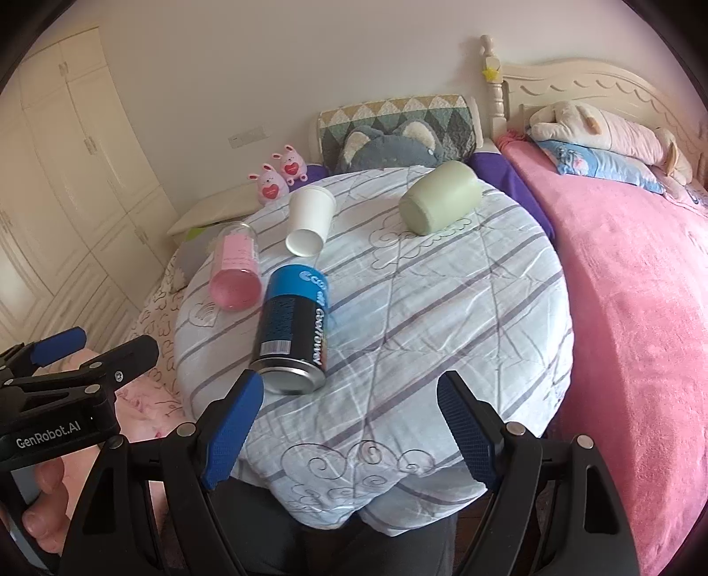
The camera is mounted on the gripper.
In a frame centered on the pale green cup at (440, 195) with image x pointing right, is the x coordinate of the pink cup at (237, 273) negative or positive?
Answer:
Negative.
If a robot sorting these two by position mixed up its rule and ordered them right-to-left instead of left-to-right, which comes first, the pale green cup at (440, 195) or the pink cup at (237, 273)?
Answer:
The pale green cup.
